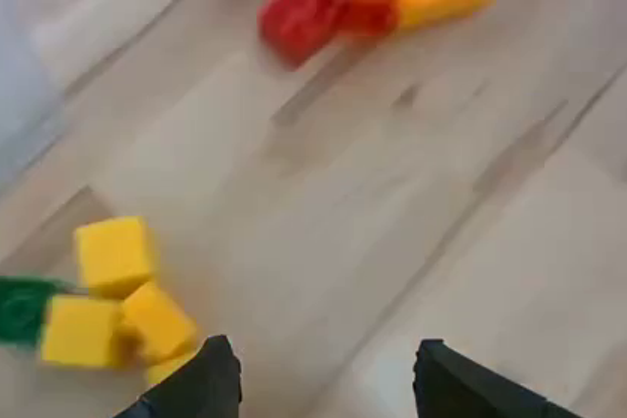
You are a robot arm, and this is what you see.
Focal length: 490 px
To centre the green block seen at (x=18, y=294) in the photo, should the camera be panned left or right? left
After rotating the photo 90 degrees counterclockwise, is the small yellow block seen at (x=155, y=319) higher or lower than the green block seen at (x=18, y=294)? higher
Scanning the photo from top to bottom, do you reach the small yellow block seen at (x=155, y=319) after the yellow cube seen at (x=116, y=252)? yes
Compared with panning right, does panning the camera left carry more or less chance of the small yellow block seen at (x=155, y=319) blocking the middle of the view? more
